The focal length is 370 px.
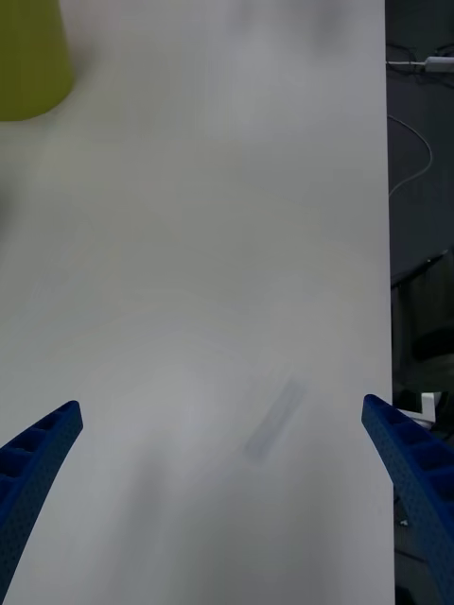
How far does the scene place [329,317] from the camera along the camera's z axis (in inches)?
14.91

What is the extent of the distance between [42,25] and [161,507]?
0.50 m

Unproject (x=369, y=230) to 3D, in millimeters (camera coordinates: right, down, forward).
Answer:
(166, -86, 429)

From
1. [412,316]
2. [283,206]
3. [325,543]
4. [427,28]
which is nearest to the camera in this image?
[325,543]

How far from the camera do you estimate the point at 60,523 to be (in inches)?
11.38

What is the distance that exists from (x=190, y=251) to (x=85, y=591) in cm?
30.3

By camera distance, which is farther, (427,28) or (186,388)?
(427,28)

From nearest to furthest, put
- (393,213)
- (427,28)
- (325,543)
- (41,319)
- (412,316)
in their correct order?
(325,543) → (41,319) → (412,316) → (393,213) → (427,28)

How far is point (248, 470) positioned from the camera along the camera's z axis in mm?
314

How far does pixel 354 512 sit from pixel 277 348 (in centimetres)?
15.3

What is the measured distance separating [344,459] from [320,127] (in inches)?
16.02

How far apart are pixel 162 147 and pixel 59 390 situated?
11.96 inches

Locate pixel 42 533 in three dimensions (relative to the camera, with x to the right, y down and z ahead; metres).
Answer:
(-0.142, 0.178, 0.285)

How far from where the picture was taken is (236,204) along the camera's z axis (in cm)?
42.7

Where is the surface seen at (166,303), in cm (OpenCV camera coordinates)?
(-5.8, -0.1, 37.0)

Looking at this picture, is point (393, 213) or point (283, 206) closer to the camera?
point (283, 206)

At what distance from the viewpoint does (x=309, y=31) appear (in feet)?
1.88

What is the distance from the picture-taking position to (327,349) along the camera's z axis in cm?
36.5

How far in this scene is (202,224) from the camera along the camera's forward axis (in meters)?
0.41

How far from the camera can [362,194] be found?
0.45 metres

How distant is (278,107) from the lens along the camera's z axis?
1.633 ft

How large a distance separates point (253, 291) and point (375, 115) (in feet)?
1.08

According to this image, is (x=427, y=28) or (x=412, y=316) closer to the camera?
(x=412, y=316)
